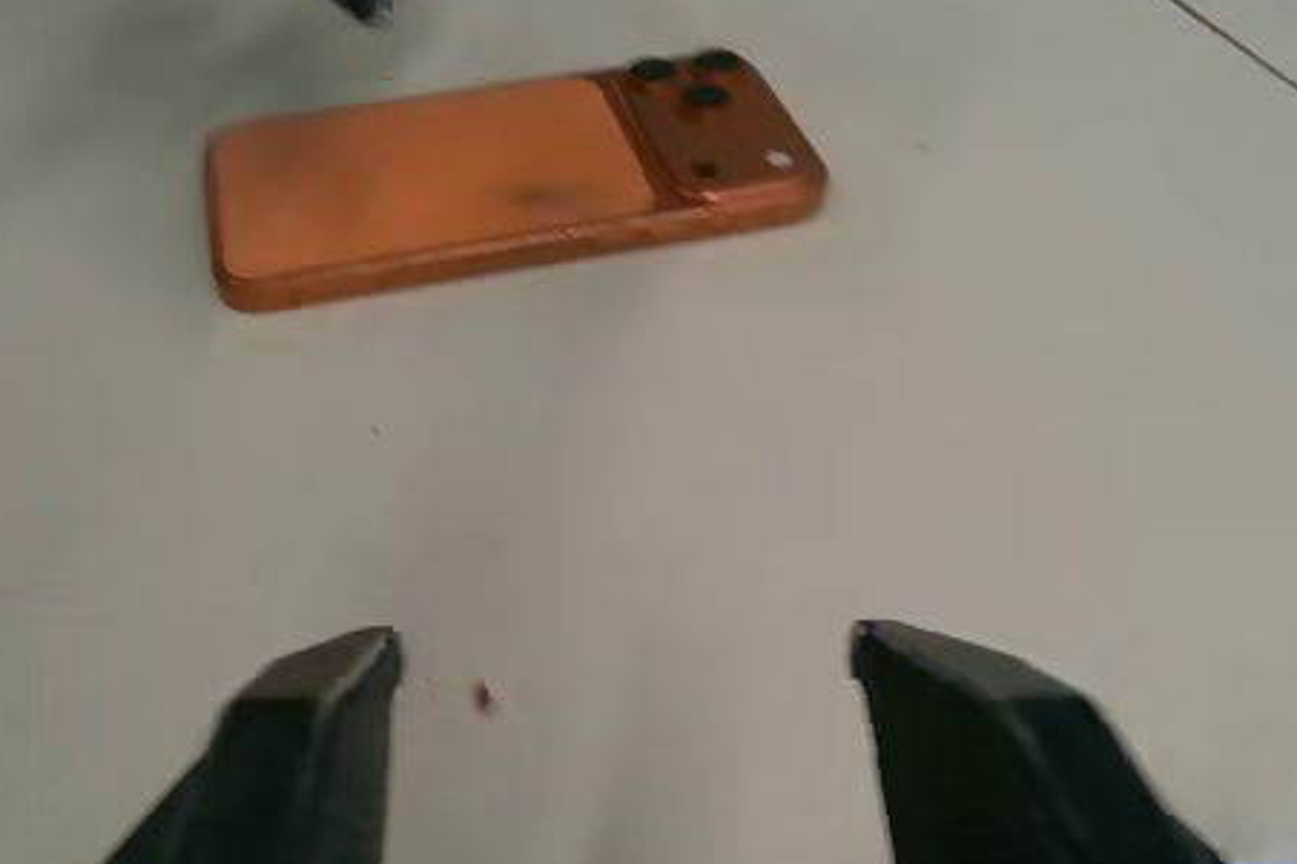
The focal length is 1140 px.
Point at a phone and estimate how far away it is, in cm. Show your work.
Position in the image: (492, 170)
Edges: (211, 224), (797, 126)
Size in the image = √((797 − 211)² + (224 − 126)²) = 594 px
Actual size ≈ 17.1 cm
Depth = focal length × actual size / size in the image = 1140 × 17.1 / 594 = 32.8 cm
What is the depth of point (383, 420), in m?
0.281
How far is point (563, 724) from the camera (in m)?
0.222
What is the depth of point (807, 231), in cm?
32.3
